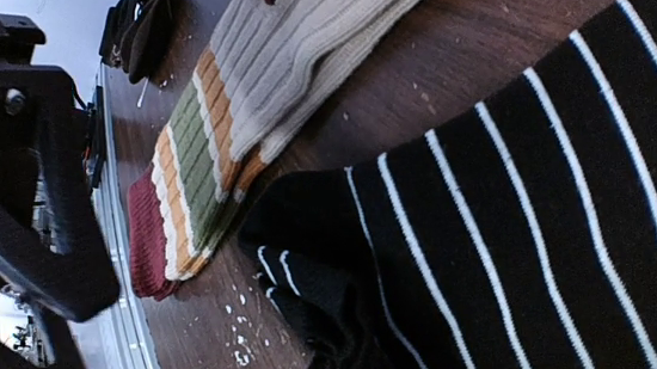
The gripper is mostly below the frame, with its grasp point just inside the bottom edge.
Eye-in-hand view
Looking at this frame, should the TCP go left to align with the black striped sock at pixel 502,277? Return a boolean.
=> False
